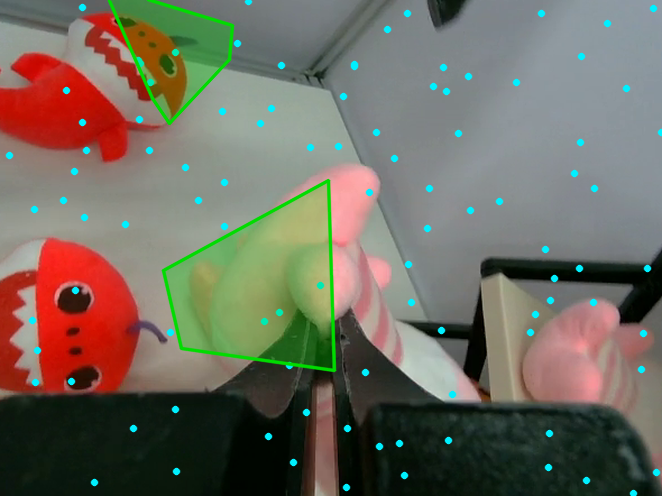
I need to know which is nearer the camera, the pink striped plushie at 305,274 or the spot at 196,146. pink striped plushie at 305,274
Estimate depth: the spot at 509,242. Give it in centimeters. 62.3
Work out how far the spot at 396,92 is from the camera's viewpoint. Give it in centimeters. 73.3
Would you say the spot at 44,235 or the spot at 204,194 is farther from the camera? spot at 204,194
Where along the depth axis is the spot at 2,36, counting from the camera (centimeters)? 45.6
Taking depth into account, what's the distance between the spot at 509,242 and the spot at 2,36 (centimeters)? 65.3
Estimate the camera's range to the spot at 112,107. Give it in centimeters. 43.5
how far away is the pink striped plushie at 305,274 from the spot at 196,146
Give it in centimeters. 47.6
